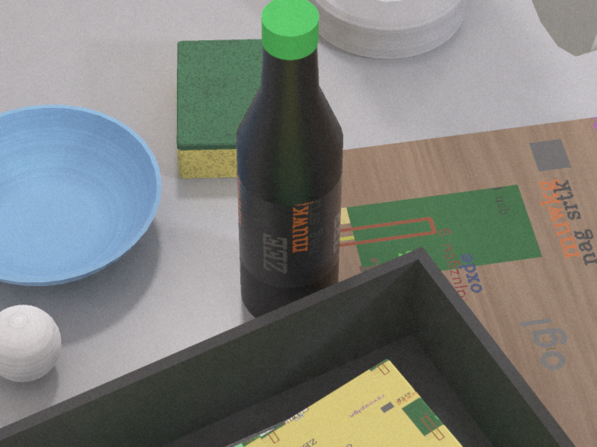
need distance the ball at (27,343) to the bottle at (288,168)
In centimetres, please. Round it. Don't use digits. nineteen centimetres
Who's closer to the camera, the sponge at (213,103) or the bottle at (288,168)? the bottle
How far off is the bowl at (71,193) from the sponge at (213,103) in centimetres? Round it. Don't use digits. eleven centimetres
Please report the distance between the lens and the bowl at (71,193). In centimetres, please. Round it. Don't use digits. one hundred eighteen centimetres
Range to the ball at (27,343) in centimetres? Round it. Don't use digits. one hundred six centimetres
